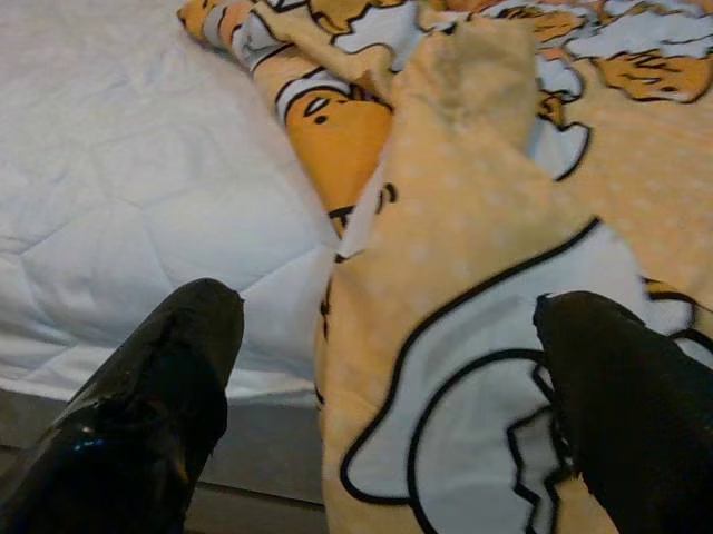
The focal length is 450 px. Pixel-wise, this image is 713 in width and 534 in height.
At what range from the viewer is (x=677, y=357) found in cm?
7.1

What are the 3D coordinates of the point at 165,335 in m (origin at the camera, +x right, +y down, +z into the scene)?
(-0.031, 0.012, 0.074)

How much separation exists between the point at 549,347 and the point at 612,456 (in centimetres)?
2.8

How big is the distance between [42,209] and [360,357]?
11.96 inches

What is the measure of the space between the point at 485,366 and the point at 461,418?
0.03 metres

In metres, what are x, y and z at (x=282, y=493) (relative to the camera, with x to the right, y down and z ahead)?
(-0.077, 0.235, 0.464)

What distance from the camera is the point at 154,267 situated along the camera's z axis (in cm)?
33.6

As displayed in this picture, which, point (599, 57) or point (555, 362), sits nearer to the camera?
point (555, 362)

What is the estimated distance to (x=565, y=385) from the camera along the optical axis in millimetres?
91

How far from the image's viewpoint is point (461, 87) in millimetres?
336

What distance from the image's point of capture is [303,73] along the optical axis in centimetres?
41.4

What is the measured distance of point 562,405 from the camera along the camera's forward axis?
0.303 feet

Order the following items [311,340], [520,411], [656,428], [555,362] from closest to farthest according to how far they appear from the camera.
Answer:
[656,428] < [555,362] < [520,411] < [311,340]

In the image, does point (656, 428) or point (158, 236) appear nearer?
point (656, 428)

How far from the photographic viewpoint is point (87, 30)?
0.67m

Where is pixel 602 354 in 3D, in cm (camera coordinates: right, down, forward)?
(4.2, 1.6, 8.0)

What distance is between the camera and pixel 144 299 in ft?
1.09

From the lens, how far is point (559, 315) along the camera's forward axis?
9.7 centimetres

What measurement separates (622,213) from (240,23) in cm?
41.8

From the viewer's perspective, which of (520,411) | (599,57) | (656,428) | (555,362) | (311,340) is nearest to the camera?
(656,428)

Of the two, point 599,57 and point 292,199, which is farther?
point 599,57

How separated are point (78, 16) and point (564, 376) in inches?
35.23

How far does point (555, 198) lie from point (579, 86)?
23.3cm
